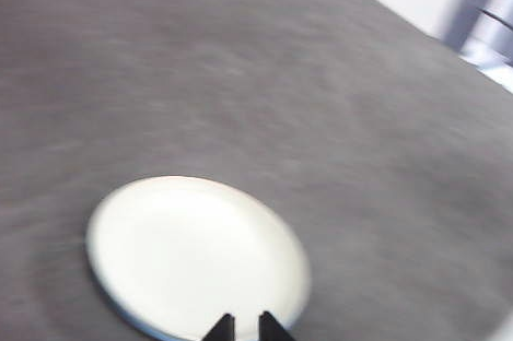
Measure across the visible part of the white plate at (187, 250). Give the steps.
Actual size ~ 22.3 cm
Opposite edges: (89, 259), (308, 264)
Size in pixels = sqrt((308 - 89)**2 + (264 - 259)**2) = 219 px
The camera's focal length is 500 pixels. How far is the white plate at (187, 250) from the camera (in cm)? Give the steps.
Distance = focal length * actual size / size in pixels = 500 * 22.3 / 219 = 50.9 cm
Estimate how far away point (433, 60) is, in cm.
101.2
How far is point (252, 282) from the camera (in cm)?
49.0
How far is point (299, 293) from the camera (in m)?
0.48
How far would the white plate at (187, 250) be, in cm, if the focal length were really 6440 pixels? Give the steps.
Distance = focal length * actual size / size in pixels = 6440 * 22.3 / 219 = 655.8 cm
